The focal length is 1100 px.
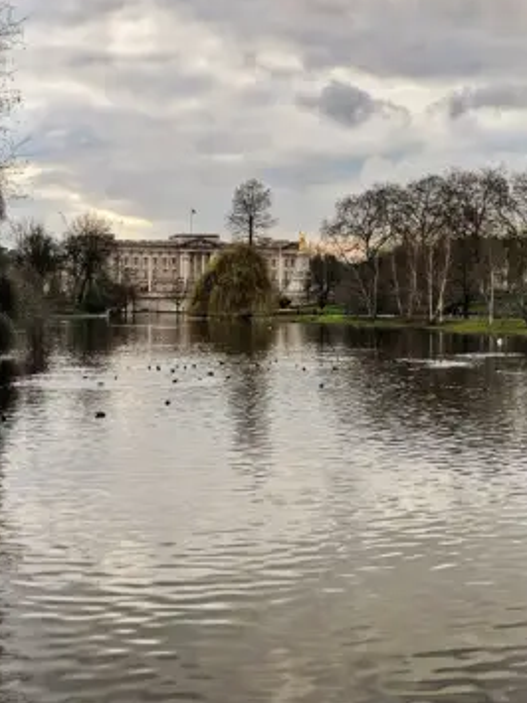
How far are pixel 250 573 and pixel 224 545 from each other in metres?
1.36

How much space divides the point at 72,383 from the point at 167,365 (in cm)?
941

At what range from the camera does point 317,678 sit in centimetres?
1052

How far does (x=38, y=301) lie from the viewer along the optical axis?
243 ft

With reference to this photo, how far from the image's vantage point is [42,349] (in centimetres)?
6207

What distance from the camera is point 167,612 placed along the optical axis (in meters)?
12.3

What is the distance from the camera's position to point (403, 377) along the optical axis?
144ft

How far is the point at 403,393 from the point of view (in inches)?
1471

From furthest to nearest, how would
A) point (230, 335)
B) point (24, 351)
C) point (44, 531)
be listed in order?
point (230, 335) → point (24, 351) → point (44, 531)

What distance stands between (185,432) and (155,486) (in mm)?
7430

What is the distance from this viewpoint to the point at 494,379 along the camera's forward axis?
4322 centimetres

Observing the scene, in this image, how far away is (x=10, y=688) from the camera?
9965 millimetres

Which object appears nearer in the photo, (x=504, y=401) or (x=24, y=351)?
(x=504, y=401)

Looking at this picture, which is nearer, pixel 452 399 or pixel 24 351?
pixel 452 399

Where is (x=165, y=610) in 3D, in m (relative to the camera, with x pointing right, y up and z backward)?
(-1.09, -2.87, -12.40)

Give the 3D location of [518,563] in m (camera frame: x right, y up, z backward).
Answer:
(3.31, -2.75, -14.73)

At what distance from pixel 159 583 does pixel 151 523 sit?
3083 mm

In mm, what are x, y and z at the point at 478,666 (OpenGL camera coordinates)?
(2063, -3021, -10938)

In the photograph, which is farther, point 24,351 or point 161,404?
point 24,351

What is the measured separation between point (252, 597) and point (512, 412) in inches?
789

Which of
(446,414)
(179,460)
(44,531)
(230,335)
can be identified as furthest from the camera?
(230,335)

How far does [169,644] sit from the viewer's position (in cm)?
1131

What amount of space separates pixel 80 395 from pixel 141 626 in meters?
24.9
